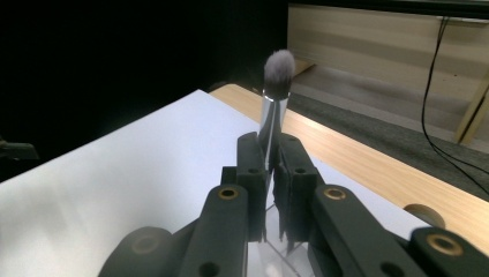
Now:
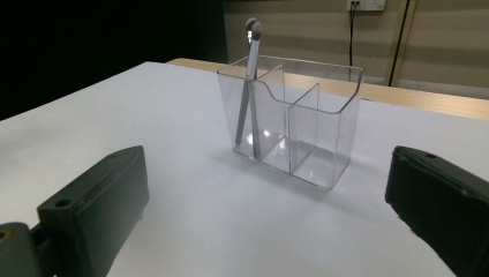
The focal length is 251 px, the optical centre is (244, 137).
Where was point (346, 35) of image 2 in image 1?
[430, 46]
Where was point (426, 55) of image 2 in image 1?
out of view
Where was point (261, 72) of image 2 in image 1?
hidden
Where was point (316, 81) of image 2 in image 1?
hidden
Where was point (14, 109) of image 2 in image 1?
[85, 115]
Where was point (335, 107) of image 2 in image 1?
out of view
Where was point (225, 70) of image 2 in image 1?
hidden
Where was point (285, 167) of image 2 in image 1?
out of view
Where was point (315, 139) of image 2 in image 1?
out of view
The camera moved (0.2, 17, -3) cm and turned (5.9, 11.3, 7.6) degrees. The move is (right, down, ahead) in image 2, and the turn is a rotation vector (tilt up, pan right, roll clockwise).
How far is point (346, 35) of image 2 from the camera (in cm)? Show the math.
Same point in image 1: (430, 46)
Lens distortion: small
With the camera's turn undone = (430, 46) rotated by (-5.9, -11.3, -7.6) degrees = (348, 65)
Shift in y = 65 - 35 = 30 px
Pixels from centre = 65 - 137 = -72 px
Depth = (focal length × move down - pixels from centre × move ahead) / shift = (251 × 17 - (-72) × (-3)) / 30 = (4267 - 216) / 30 = 4051 / 30 = 135.0 cm
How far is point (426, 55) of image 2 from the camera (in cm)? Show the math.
Same point in image 1: out of view, so can't triangulate
Depth ≈ 118.3 cm
